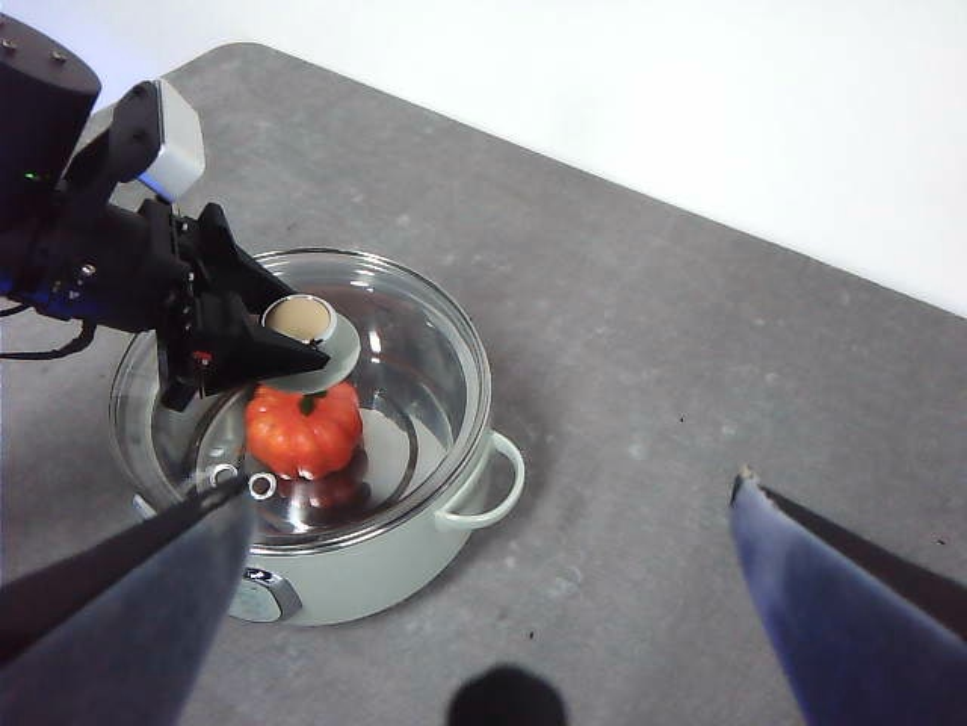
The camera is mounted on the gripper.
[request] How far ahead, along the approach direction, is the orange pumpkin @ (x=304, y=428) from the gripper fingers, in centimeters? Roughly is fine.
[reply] Approximately 30 cm
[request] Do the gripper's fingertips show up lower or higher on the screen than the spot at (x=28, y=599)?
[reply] Higher
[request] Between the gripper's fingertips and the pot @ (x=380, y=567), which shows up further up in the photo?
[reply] The gripper's fingertips
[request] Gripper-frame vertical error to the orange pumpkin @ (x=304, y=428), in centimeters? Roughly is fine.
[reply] Down 14 cm
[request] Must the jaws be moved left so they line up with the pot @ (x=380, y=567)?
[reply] Yes
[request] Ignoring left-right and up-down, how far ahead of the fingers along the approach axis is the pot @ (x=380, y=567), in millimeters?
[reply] Approximately 229 mm
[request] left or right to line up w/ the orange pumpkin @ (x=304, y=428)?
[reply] Left
